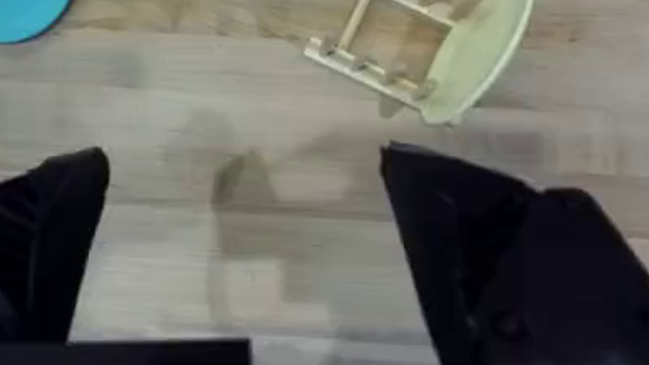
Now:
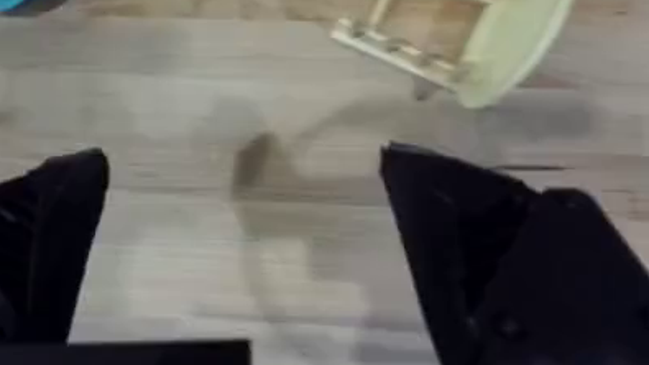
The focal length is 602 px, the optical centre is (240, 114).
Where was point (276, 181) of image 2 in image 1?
[248, 193]
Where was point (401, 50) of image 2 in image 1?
[369, 68]
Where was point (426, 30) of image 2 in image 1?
[393, 51]
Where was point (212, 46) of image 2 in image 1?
[188, 61]
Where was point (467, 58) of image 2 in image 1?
[430, 77]
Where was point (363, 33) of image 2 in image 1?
[334, 52]
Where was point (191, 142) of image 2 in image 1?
[165, 154]
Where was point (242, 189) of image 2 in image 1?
[214, 201]
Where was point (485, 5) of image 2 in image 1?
[448, 29]
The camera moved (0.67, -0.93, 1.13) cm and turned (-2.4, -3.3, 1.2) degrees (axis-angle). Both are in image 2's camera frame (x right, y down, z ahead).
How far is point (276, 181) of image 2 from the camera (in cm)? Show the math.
Same point in image 1: (248, 193)
Lens distortion: small
Without the rotation = (248, 193) rotated by (2.4, 3.3, -1.2) degrees = (284, 167)
Shift in y = 167 - 181 = -14 px
Pixels from centre = 167 - 114 = 53 px
Depth = (focal length * move down - pixels from centre * move ahead) / shift = (602 * (-0.93) - 53 * 1.13) / (-14) = (-559.86 - 59.89) / (-14) = -619.75 / (-14) = 44.3 cm
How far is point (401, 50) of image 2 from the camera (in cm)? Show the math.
Same point in image 1: (369, 68)
Lens distortion: small
Without the rotation = (369, 68) rotated by (2.4, 3.3, -1.2) degrees = (405, 39)
Shift in y = 39 - 50 = -11 px
Pixels from centre = 39 - 114 = -75 px
Depth = (focal length * move down - pixels from centre * move ahead) / shift = (602 * (-0.93) - (-75) * 1.13) / (-11) = (-559.86 - (-84.75)) / (-11) = -475.11 / (-11) = 43.2 cm
